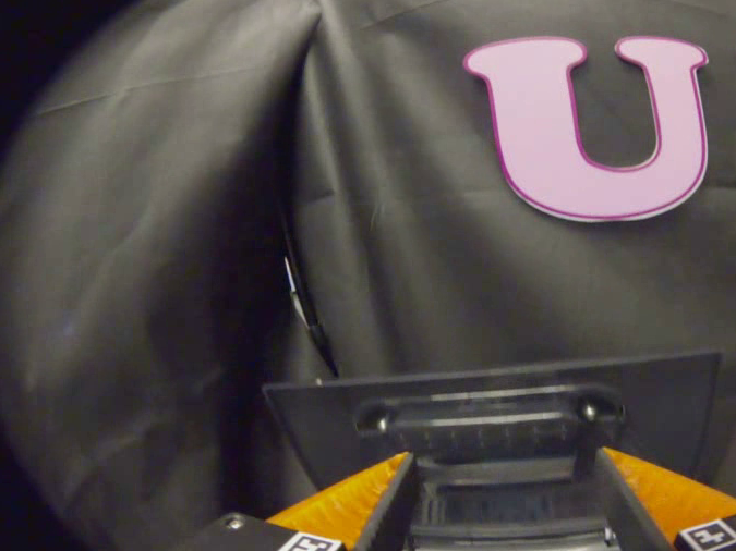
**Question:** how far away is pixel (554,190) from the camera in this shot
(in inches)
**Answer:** Estimated at 14.8 inches.

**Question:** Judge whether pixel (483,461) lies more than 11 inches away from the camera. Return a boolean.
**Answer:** false

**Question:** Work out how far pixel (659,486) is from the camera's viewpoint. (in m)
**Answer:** 0.066 meters, roughly.

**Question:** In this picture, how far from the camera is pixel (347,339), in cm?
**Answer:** I'd say 48.2 centimeters.

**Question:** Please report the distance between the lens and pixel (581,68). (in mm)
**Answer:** Roughly 315 millimeters from the viewpoint.

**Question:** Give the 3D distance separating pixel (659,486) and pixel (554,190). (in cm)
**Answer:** Estimated: 39.2 centimeters.

